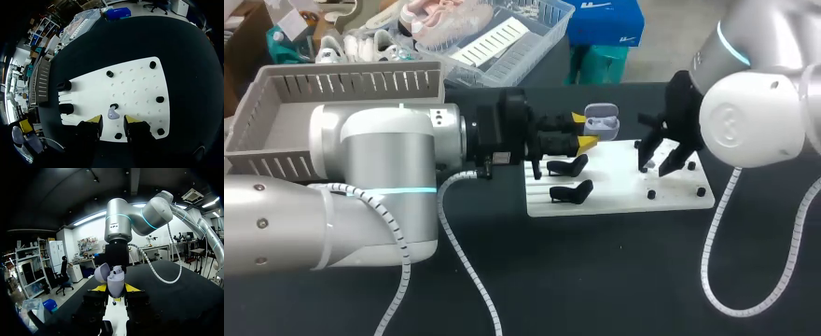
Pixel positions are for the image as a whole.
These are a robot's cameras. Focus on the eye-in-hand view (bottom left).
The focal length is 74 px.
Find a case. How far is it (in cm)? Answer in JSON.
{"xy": [115, 285], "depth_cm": 9.8}
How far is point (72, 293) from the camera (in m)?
1.608
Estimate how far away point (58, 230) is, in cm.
283.8
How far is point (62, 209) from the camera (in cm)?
214.0
